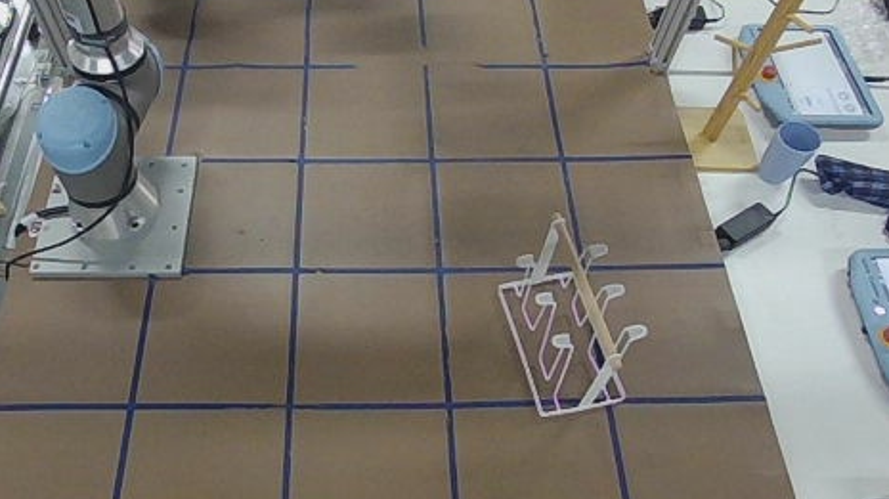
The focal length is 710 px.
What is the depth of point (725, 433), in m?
1.03
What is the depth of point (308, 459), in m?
1.02
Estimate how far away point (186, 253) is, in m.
1.20
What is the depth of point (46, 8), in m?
1.26
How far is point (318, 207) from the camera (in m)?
1.25
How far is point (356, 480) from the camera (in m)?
1.01
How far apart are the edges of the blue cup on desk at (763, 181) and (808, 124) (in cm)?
12.4
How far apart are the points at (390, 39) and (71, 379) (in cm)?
91.4
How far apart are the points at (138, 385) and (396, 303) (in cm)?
42.4
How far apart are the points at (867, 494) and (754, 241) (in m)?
0.47
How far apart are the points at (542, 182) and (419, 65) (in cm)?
36.6
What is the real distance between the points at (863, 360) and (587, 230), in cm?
49.9
